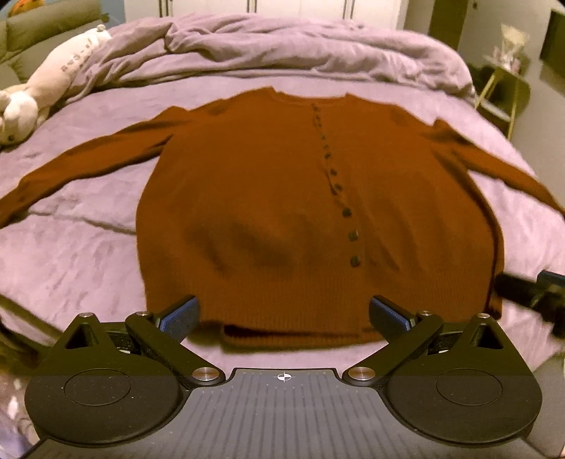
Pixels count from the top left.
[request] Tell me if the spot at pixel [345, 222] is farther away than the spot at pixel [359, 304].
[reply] yes
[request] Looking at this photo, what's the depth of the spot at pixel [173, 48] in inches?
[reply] 25.5 inches
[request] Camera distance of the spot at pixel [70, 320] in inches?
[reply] 8.0 inches
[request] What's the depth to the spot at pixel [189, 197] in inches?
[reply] 11.7 inches
